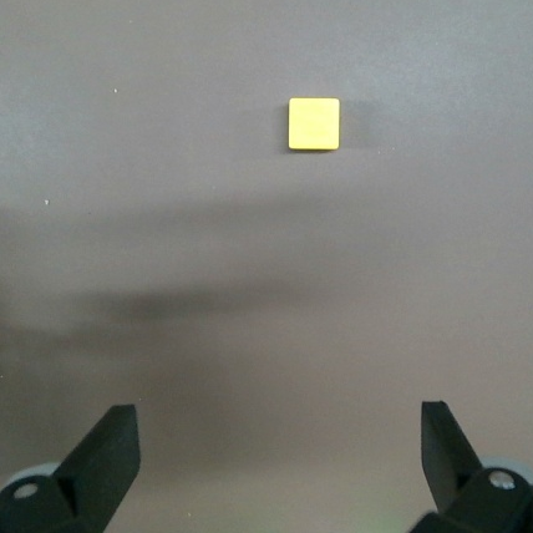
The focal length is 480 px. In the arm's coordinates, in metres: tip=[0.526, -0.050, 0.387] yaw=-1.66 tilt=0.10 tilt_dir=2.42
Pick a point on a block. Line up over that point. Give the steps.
Block: at (314, 123)
Going straight down, the gripper lands at: (319, 220)
Error right in the picture ~ -0.003 m
Error up in the picture ~ 0.106 m
Picture right, in the arm's axes = (cos(yaw), sin(yaw)) = (cos(-1.66), sin(-1.66)) = (-0.089, -0.996)
Picture up, in the arm's axes = (-sin(yaw), cos(yaw)) = (0.996, -0.089)
Move = error right * picture right + error up * picture up = -0.003 * (-0.089, -0.996) + 0.106 * (0.996, -0.089) = (0.106, -0.006) m
Target = tip + move = (0.526, -0.050) + (0.106, -0.006) = (0.632, -0.056) m
Length of the move = sqrt(0.106**2 + (-0.006)**2) = 0.106 m
Lined up to begin with (within 0.02 m)? 0.106 >= 0.02, so no
